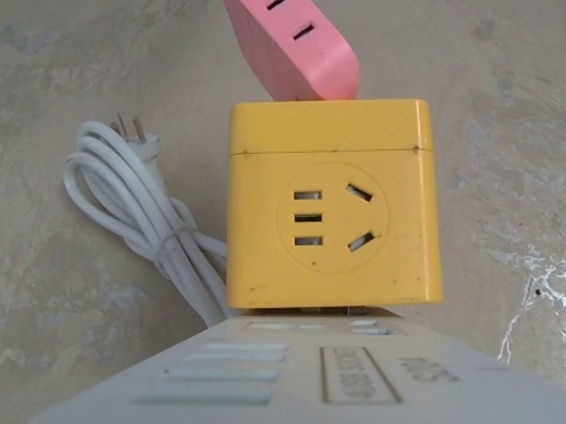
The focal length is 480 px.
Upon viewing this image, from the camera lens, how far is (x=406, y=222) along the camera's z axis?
0.128 meters

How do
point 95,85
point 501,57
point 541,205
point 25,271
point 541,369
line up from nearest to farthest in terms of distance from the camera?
point 541,369
point 541,205
point 25,271
point 501,57
point 95,85

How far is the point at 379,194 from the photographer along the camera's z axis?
0.427 feet

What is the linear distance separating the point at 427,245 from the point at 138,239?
198mm

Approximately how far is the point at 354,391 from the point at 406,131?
0.091 meters

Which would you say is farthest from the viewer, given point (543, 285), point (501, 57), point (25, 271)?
point (501, 57)

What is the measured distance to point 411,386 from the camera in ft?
0.194

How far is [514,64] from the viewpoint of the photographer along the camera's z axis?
32.6 centimetres

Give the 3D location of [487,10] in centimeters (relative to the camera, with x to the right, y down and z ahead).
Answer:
(15.7, -15.5, 35.8)

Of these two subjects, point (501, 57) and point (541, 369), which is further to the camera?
point (501, 57)

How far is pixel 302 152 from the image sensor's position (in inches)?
5.28

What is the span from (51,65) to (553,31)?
382mm

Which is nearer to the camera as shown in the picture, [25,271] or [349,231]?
[349,231]

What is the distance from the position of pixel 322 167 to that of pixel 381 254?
1.13 inches

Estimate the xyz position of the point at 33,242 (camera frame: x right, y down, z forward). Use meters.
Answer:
(-0.151, 0.018, 0.302)

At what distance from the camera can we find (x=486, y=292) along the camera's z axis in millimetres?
245

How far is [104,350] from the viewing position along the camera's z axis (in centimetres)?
25.9

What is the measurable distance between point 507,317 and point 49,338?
242 mm

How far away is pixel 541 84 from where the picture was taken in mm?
314

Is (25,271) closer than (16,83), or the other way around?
(25,271)

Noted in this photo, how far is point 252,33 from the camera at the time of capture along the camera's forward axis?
0.153 meters

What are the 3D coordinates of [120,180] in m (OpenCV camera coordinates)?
(-0.088, -0.017, 0.268)

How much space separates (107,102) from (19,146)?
0.067 metres
